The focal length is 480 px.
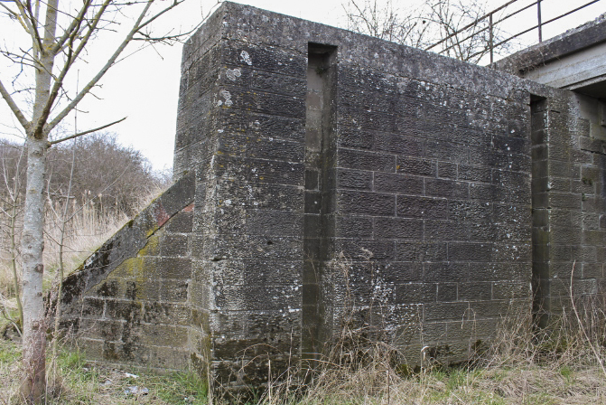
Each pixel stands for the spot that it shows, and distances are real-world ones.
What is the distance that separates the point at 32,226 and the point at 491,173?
4.04 m

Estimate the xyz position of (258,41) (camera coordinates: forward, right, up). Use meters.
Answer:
(3.84, -0.35, 1.29)

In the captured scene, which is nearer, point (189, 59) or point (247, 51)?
point (247, 51)

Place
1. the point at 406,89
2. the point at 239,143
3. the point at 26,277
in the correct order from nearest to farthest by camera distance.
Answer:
the point at 26,277
the point at 239,143
the point at 406,89

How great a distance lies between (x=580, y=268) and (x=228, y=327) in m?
4.03

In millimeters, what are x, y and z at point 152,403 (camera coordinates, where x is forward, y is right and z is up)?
(3420, -1085, -1445)

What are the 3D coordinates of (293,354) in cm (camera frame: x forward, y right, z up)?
(372, -7, -119)

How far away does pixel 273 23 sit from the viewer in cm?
390

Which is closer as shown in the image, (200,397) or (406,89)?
(200,397)

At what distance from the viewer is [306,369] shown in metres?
3.86

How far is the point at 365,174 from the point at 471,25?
15.9 feet

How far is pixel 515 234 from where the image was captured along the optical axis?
4.86 m

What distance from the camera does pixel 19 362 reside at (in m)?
3.49

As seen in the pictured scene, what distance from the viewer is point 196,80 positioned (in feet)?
13.9

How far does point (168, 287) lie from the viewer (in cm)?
400

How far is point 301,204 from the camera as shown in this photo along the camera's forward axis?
384 centimetres

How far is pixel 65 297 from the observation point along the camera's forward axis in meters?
4.07

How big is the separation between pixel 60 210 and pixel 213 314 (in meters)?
7.61

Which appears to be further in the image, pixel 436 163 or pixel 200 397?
pixel 436 163

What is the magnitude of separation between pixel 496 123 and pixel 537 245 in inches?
56.6

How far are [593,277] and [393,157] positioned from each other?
2997 mm

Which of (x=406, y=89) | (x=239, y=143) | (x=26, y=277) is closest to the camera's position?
(x=26, y=277)

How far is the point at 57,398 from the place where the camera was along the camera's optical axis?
321 cm
